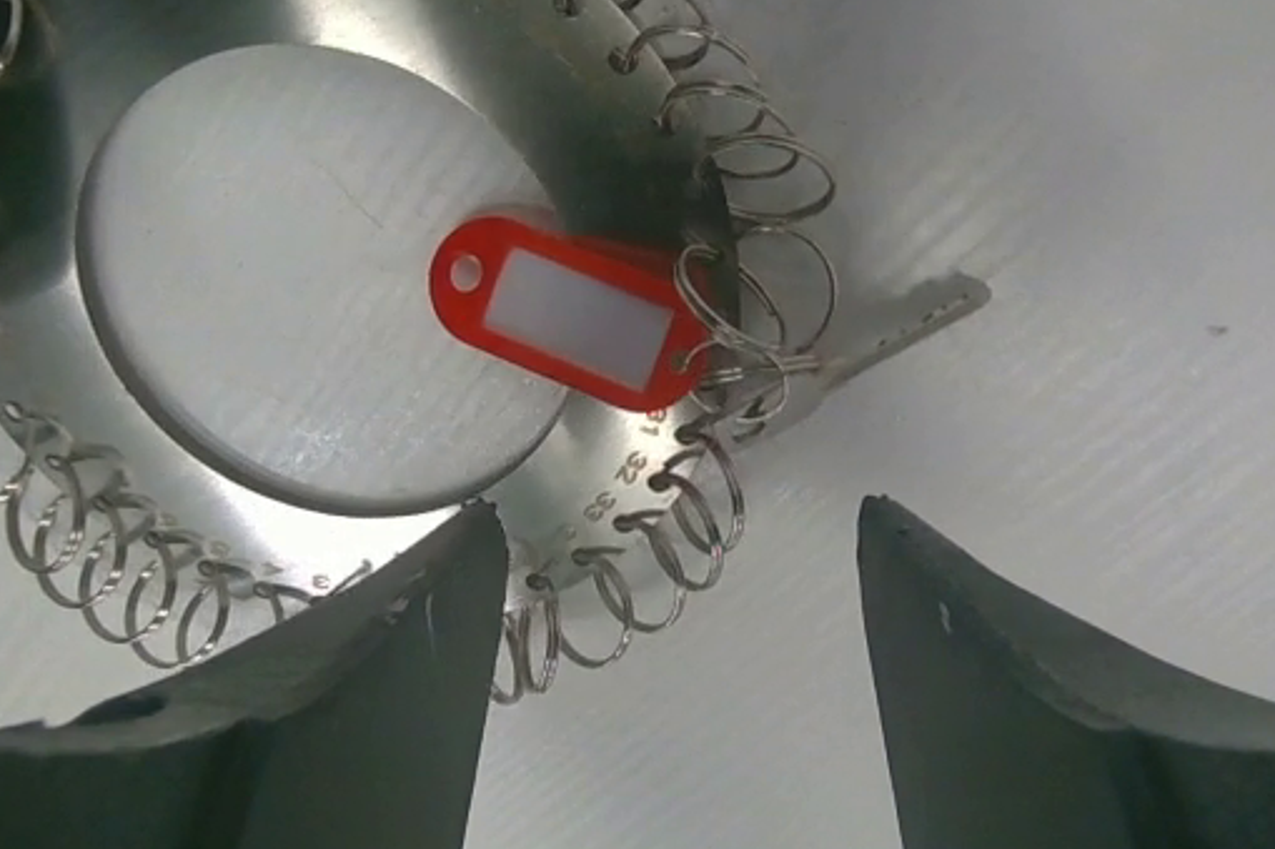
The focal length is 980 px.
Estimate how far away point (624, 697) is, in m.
0.207
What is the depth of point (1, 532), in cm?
19.2
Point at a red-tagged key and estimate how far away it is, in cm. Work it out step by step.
Location: (589, 314)
Edges: (431, 278), (700, 346)
Size in pixels = √((700 − 431)² + (346 − 278)²) = 277 px
Actual size ≈ 4.7 cm
Depth = focal length × actual size / size in pixels = 980 × 4.7 / 277 = 16.6 cm
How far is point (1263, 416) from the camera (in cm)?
17.8
